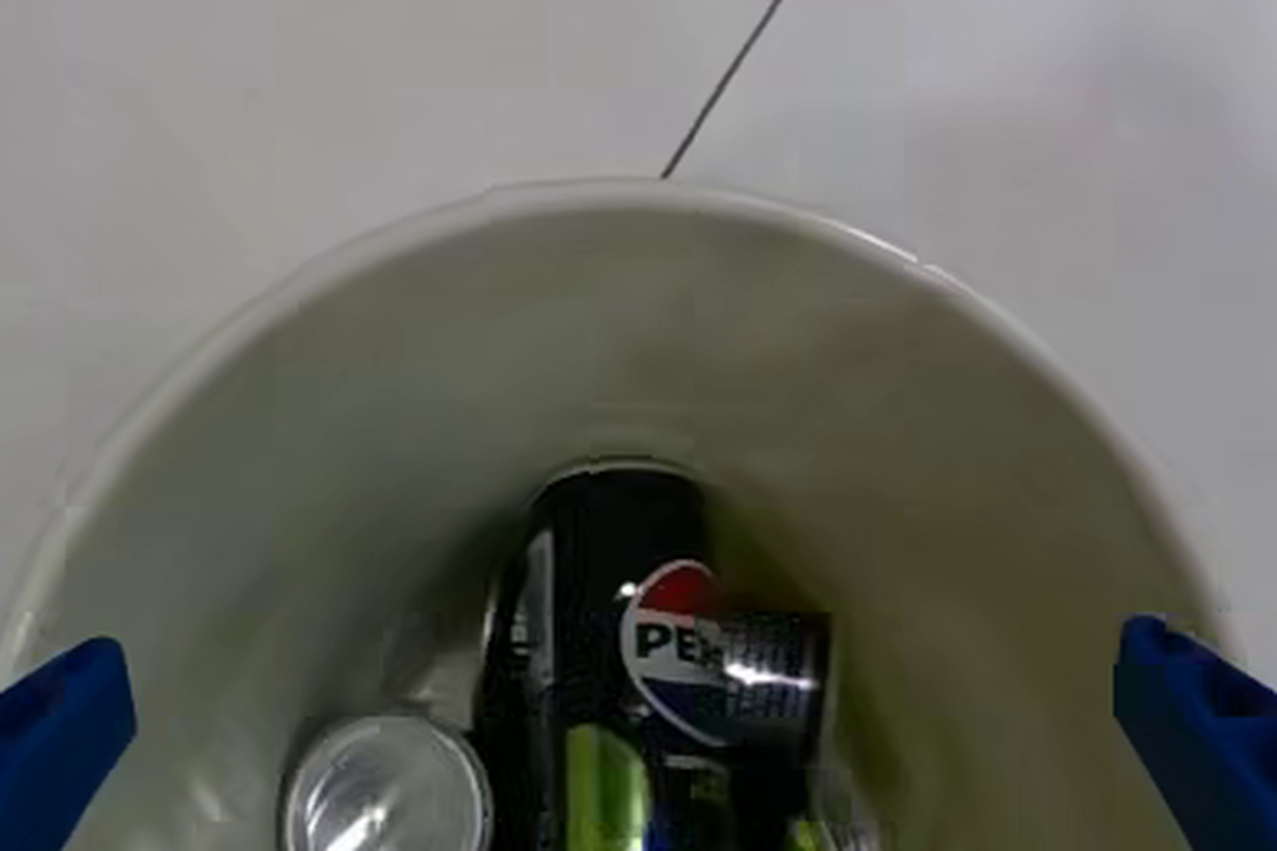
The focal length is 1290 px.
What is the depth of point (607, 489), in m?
0.319
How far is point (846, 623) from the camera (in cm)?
32.3
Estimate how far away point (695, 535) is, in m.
0.318
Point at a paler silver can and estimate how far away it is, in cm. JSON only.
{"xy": [388, 813], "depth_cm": 29.8}
